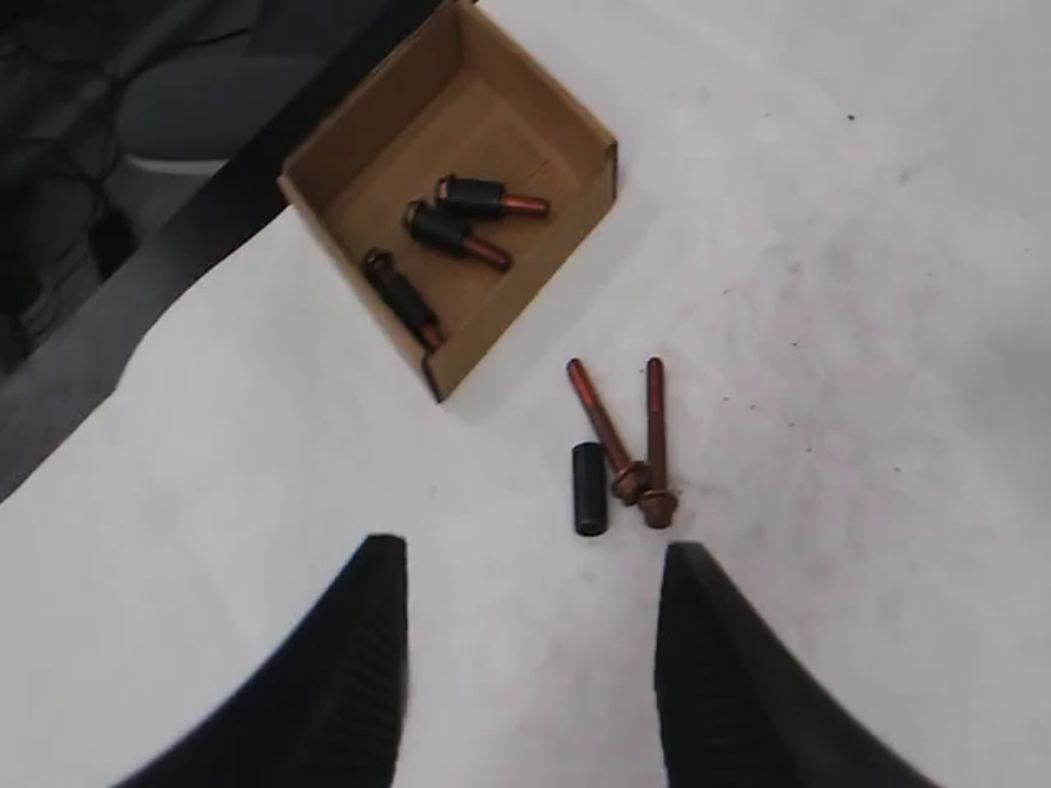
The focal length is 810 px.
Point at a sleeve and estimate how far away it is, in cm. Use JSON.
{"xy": [588, 488], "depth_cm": 38.6}
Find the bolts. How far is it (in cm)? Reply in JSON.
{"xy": [657, 435], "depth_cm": 39.4}
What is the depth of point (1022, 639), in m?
0.335
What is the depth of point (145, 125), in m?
0.616
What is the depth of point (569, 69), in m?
0.519
